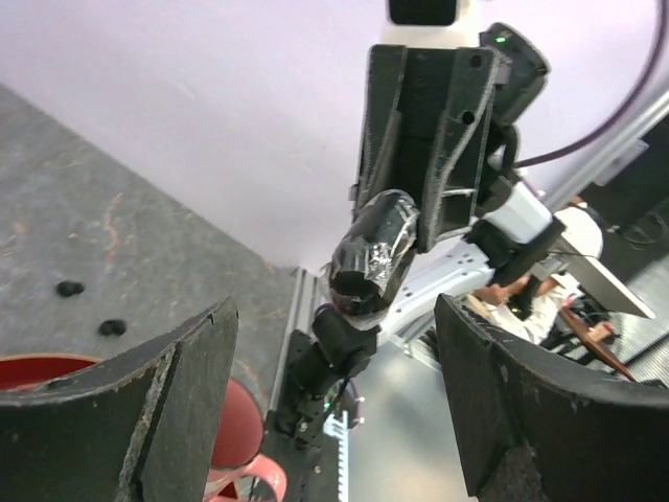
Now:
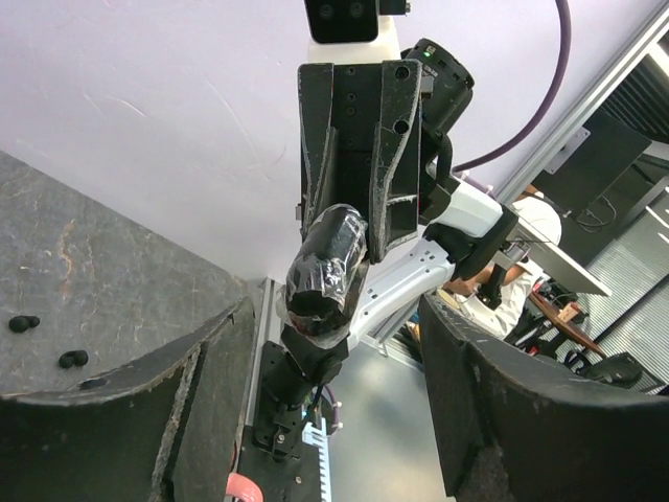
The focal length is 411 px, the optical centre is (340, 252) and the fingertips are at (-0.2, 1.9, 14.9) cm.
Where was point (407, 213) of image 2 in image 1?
[461, 207]
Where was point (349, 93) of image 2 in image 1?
[418, 78]
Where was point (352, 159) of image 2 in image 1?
[413, 146]
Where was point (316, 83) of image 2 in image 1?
[386, 64]
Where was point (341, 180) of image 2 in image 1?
[399, 166]
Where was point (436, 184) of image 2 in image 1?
[498, 176]
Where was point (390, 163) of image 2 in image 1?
[450, 154]
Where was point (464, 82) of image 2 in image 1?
[538, 69]
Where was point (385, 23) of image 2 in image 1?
[464, 8]
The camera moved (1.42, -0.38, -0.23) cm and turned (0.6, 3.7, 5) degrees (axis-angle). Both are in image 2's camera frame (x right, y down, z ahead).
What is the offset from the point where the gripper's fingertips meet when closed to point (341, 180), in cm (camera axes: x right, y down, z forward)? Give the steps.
Same point in image 1: (399, 166)
Lens distortion: small
Without the rotation = (399, 166) rotated by (-0.6, -3.7, -5) degrees = (365, 167)
Parallax in x = 365 - 341 = 24 px
Pixels from centre = 365 - 340 = 25 px
Depth = (focal length · move right - pixels from centre · move ahead) / parallax = (411 · 1.42 - 25 · (-0.23)) / 24 = (583.62 - (-5.75)) / 24 = 589.37 / 24 = 24.6 cm
Right of the camera = (x - centre x) · depth / focal length = (341 - 340) · 24.6 / 411 = 0.1 cm
Down from the camera = (y - centre y) · depth / focal length = (180 - 252) · 24.6 / 411 = -4.3 cm
Offset = (right, down, depth) - fingertips = (0.1, -4.3, 24.6) - (-0.2, 1.9, 14.9) = (0.3, -6.2, 9.7) cm
Would the fingertips close on that exact spot? no
